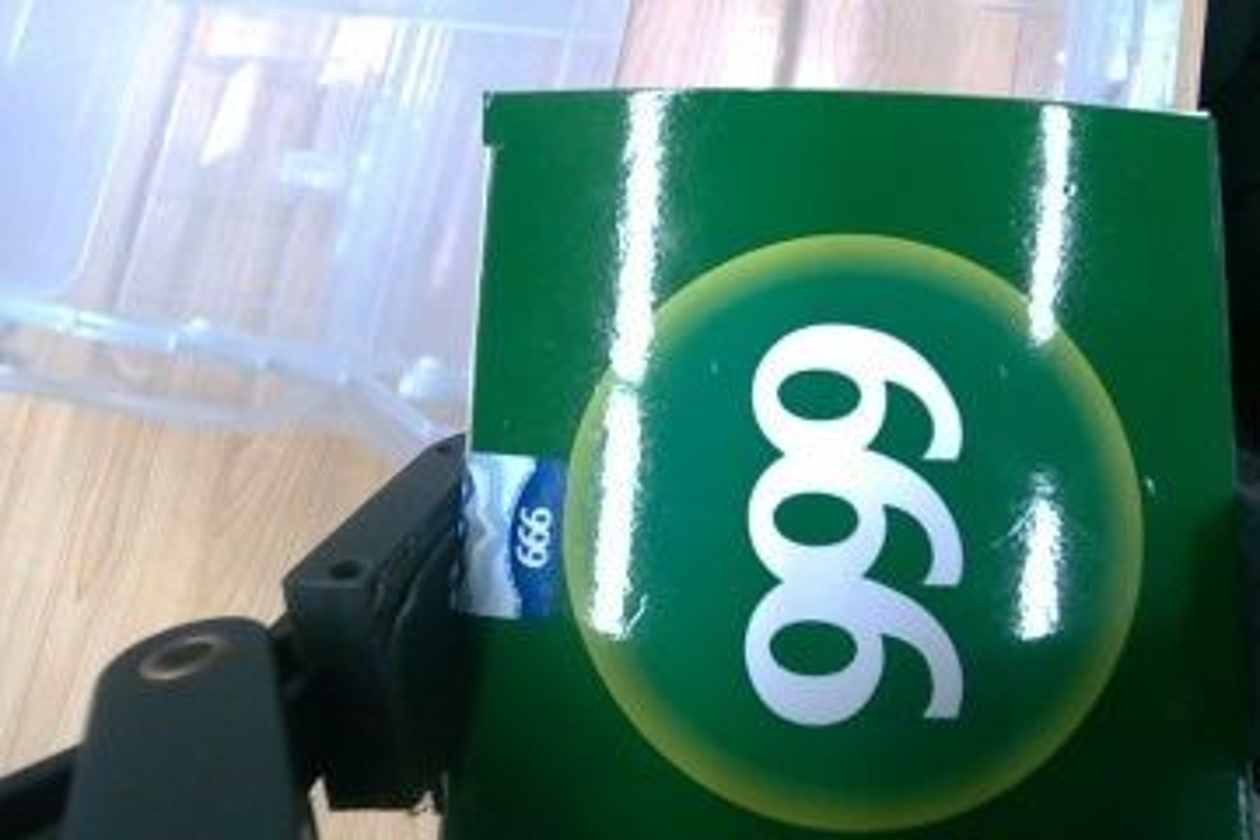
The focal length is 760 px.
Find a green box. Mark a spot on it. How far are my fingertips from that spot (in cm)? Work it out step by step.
Where the fingertips would meet: at (807, 470), depth ≈ 11.4 cm
Green box: at (848, 596), depth ≈ 7.2 cm
Ahead = object depth − fingertip depth = 7.2 − 11.4 = -4.2 cm
Right of the fingertips ≈ 0.0 cm
Down from the fingertips ≈ 0.9 cm
Straight-line distance = √(ahead² + right² + down²) = √((-4.2)² + 0.0² + 0.9²) = 4.3 cm
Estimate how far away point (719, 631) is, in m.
0.07
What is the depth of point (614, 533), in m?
0.07
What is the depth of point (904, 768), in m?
0.07
